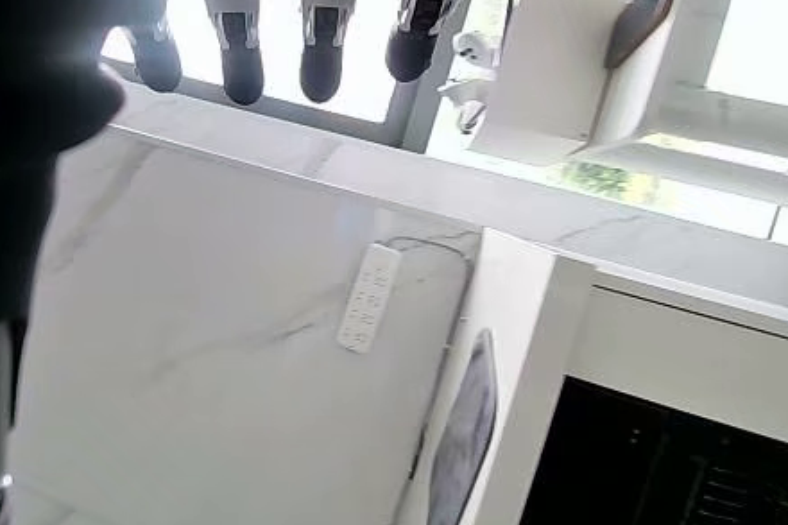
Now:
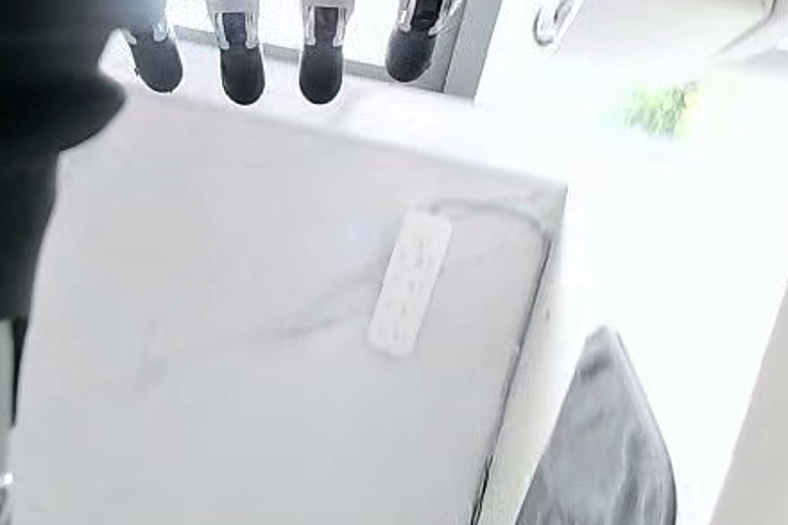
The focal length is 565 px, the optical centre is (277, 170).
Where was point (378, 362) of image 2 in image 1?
[344, 358]
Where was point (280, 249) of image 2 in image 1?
[271, 269]
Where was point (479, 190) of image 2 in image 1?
[422, 229]
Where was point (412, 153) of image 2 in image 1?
[374, 199]
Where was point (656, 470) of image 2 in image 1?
[496, 402]
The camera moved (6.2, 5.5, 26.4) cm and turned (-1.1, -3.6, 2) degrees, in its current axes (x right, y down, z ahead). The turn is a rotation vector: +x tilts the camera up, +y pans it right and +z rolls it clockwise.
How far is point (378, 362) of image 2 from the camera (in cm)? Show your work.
Match in image 1: (344, 358)
Lens distortion: small
With the camera's turn undone = (344, 358) rotated by (1.1, 3.6, -2) degrees = (386, 345)
Disparity in y = 345 - 362 = -17 px
Pixels from centre = 345 - 170 = 175 px
Depth = (focal length * move down - pixels from centre * move ahead) / disparity = (565 * 5.5 - 175 * 26.4) / (-17) = (3107.5 - 4620) / (-17) = -1512.5 / (-17) = 89.0 cm
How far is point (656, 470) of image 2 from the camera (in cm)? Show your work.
Match in image 1: (496, 402)
Lens distortion: small
With the camera's turn undone = (496, 402) rotated by (1.1, 3.6, -2) degrees = (544, 387)
Disparity in x = 544 - 656 = -112 px
Pixels from centre = 544 - 277 = 267 px
Depth = (focal length * move right - pixels from centre * move ahead) / disparity = (565 * 6.2 - 267 * 26.4) / (-112) = (3503 - 7048.8) / (-112) = -3545.8 / (-112) = 31.7 cm
